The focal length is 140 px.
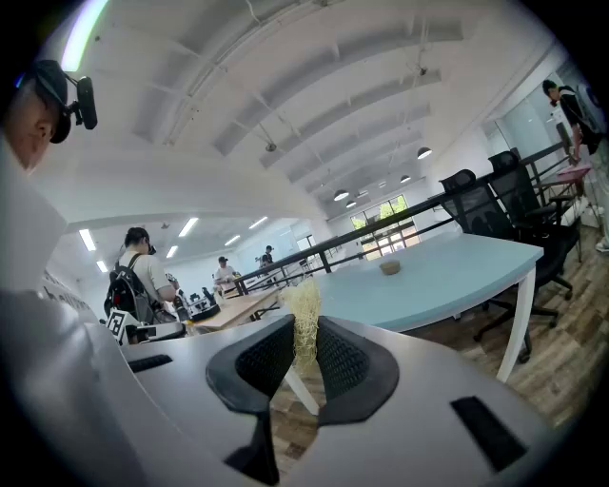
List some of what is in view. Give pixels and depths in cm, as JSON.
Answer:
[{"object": "bowl", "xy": [389, 269], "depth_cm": 65.2}]

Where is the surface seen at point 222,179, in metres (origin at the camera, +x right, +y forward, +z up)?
(-1.700, 2.555, 1.313)

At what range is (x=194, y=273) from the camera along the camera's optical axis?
4.942m

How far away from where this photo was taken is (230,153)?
9.263 feet

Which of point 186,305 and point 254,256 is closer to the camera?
point 186,305

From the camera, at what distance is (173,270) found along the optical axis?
4.316 meters

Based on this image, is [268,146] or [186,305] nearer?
[268,146]

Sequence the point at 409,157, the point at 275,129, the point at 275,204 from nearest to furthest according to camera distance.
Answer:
the point at 275,129
the point at 275,204
the point at 409,157

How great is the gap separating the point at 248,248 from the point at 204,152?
4.725m

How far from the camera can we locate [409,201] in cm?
583.7

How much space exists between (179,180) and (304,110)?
290.6 centimetres

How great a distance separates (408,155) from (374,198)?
2537 mm

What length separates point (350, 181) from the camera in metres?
6.244

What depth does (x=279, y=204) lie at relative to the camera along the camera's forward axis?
13.629 feet

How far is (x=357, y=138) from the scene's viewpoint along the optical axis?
3901 millimetres

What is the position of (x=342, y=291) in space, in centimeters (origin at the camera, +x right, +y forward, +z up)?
(20.1, 75.7, -26.5)

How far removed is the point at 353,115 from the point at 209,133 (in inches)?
136.11

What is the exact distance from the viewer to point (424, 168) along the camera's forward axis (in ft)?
17.380
